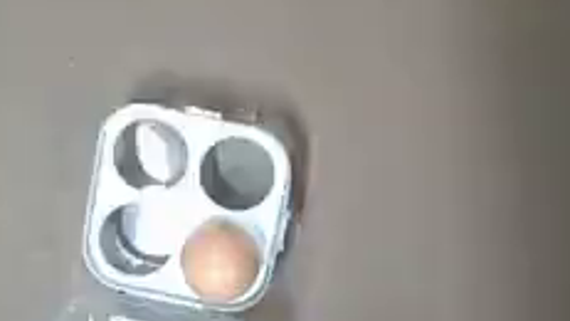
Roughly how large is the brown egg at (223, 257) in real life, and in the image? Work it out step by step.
Physical size ~ 4.1 cm
Edges: (193, 289), (248, 233)
Size in pixels = sqrt((248 - 193)**2 + (289 - 233)**2) = 78 px
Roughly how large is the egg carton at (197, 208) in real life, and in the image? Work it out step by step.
Physical size ~ 10.9 cm
Edges: (89, 190), (286, 223)
Size in pixels = sqrt((286 - 89)**2 + (223 - 190)**2) = 200 px
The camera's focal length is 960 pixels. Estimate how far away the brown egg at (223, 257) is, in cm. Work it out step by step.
Depth = focal length * physical size / size in pixels = 960 * 4.1 / 78 = 50.5 cm
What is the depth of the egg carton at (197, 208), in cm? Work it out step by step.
Depth = focal length * physical size / size in pixels = 960 * 10.9 / 200 = 52.3 cm
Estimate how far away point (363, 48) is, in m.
0.522
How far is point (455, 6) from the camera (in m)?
0.514
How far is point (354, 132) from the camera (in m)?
0.531
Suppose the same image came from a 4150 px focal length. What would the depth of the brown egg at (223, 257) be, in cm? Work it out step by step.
Depth = focal length * physical size / size in pixels = 4150 * 4.1 / 78 = 218.1 cm
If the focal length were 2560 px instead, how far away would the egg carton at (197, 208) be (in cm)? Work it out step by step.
Depth = focal length * physical size / size in pixels = 2560 * 10.9 / 200 = 139.5 cm
